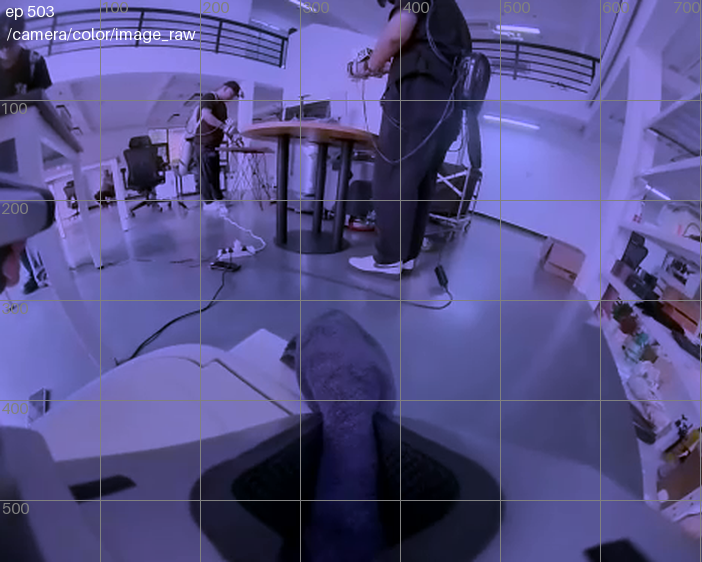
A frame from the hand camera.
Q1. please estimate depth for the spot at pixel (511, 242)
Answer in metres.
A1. 2.85 m

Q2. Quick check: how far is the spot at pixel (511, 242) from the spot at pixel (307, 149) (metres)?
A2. 2.93 m

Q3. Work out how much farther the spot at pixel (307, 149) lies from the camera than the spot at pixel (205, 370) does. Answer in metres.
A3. 2.14 m

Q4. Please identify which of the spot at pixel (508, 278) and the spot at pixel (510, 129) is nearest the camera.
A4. The spot at pixel (508, 278)

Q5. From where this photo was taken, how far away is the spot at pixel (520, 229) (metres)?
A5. 4.33 m

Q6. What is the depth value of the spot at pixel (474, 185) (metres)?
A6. 2.39 m

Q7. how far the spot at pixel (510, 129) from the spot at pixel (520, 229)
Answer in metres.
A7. 2.16 m

